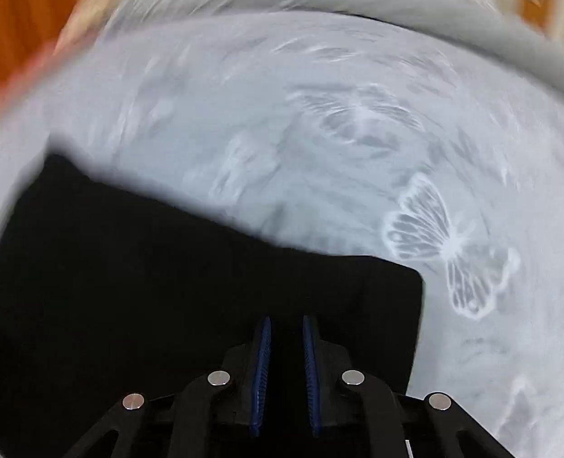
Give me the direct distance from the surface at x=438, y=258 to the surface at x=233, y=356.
149 mm.

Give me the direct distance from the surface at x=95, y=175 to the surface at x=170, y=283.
186 mm.

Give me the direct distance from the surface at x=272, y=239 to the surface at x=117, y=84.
438 mm.

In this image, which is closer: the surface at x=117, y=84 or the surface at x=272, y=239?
The surface at x=272, y=239.

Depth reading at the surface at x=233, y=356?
87 mm.

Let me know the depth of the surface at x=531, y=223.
181 mm.

